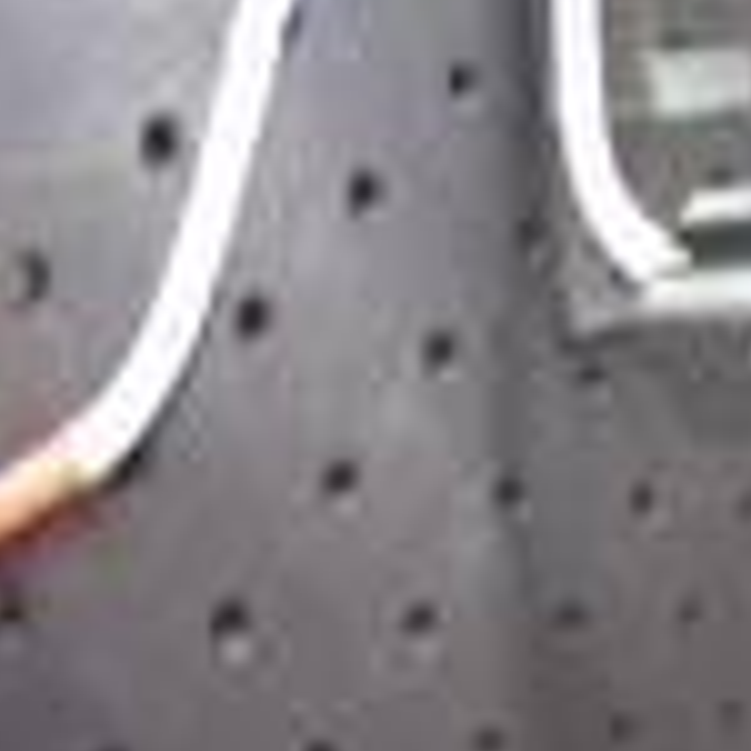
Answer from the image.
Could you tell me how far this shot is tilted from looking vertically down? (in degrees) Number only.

33

